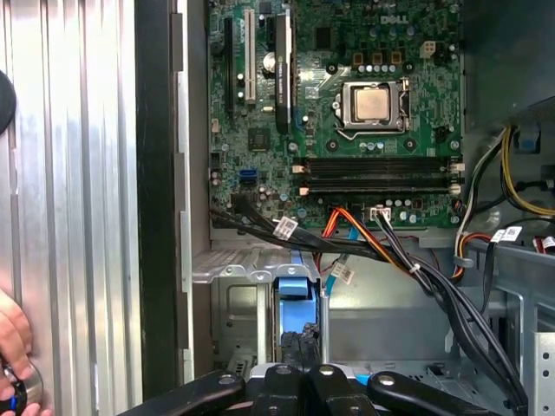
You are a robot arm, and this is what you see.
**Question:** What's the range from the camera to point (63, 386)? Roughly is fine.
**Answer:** roughly 366 mm

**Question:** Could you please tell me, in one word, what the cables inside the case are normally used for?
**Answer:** Connecting

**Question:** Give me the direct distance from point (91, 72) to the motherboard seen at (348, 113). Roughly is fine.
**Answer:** roughly 269 mm

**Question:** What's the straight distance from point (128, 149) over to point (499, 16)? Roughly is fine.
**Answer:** roughly 362 mm

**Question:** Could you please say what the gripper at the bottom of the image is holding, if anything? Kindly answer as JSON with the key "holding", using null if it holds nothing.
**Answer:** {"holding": null}

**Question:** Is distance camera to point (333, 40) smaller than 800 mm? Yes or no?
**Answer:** yes

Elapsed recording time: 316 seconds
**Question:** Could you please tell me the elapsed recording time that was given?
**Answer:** 316 seconds

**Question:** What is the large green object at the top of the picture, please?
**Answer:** A computer motherboard

